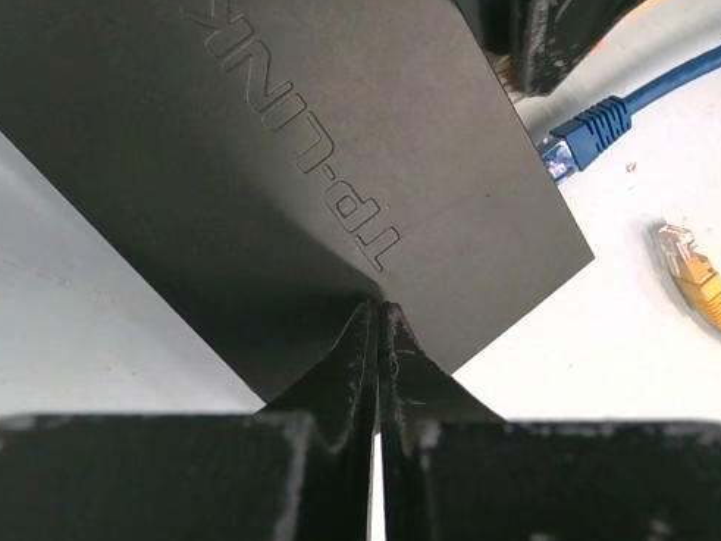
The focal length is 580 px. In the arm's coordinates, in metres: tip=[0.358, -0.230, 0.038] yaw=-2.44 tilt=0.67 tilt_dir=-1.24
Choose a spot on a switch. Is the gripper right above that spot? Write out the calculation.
Switch: pixel (247, 110)
Where the gripper would land: (367, 304)
Gap right in the image ≈ -0.029 m
Gap up in the image ≈ 0.052 m
Image right, in the arm's axes = (cos(yaw), sin(yaw)) = (cos(-2.44), sin(-2.44)) = (-0.764, -0.645)
Image up, in the arm's axes = (-sin(yaw), cos(yaw)) = (0.645, -0.764)
Move = gap right * image right + gap up * image up = -0.029 * (-0.764, -0.645) + 0.052 * (0.645, -0.764) = (0.056, -0.021) m
New position = tip + move = (0.358, -0.230) + (0.056, -0.021) = (0.414, -0.251) m
Distance to move = sqrt(0.056^2 + (-0.021)^2) = 0.060 m
Lined up (within 0.02 m)? 0.060 >= 0.02, so no
